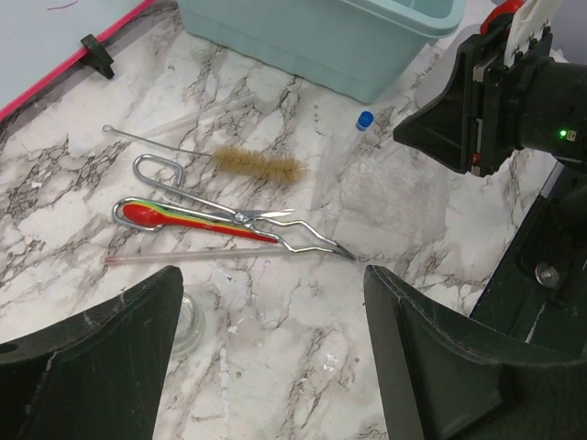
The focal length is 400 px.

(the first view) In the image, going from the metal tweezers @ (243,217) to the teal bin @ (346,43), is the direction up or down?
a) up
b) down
a
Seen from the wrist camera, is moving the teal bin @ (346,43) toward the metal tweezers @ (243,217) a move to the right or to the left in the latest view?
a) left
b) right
a
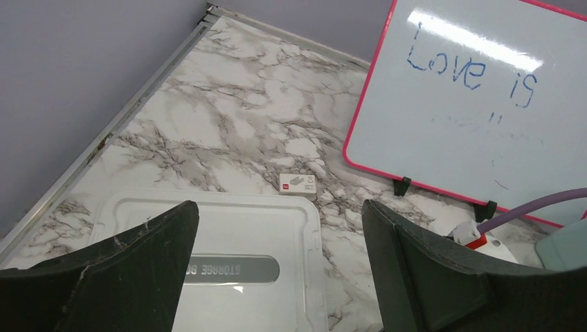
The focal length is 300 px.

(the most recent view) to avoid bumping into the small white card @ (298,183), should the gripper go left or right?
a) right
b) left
b
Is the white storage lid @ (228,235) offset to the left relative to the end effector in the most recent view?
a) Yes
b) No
a
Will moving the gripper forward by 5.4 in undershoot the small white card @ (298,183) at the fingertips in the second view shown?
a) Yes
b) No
a
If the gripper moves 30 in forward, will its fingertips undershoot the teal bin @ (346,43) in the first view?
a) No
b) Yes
a
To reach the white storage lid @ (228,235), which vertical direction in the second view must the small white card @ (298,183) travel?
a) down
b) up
a
